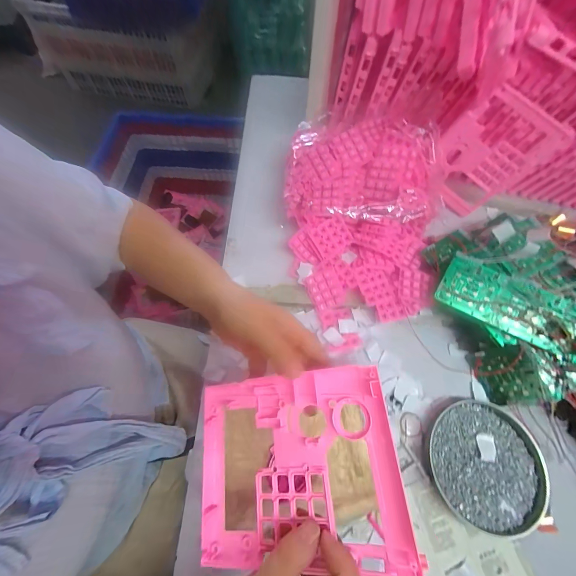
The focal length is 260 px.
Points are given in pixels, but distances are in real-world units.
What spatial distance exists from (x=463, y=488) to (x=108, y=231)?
1.655 ft

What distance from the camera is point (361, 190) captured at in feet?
1.344

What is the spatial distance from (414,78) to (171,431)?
591 mm

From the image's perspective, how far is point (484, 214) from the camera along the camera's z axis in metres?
0.506

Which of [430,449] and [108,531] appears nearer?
[108,531]

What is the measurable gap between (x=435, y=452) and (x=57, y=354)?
0.413m

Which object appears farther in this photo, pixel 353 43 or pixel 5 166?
pixel 353 43

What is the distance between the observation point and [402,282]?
1.283 ft

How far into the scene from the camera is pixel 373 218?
1.257ft

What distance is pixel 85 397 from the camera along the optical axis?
212 millimetres

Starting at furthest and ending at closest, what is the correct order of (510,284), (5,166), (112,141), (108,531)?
(112,141), (510,284), (108,531), (5,166)

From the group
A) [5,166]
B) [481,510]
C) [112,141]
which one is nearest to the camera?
[5,166]

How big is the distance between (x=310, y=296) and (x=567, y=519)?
1.338 ft

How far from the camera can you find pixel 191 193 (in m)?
1.280

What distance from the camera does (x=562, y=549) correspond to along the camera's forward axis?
297mm

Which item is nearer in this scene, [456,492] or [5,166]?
[5,166]

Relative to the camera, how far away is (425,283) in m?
0.390

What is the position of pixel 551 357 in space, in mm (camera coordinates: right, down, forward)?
(330, 87, 324)

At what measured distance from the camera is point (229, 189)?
1244 millimetres

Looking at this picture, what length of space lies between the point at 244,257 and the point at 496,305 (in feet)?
1.204

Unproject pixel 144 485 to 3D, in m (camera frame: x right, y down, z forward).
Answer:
(-0.179, 0.245, 0.322)

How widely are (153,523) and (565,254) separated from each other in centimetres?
64.1

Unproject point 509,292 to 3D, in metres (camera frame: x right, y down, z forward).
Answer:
(0.293, 0.006, 0.341)
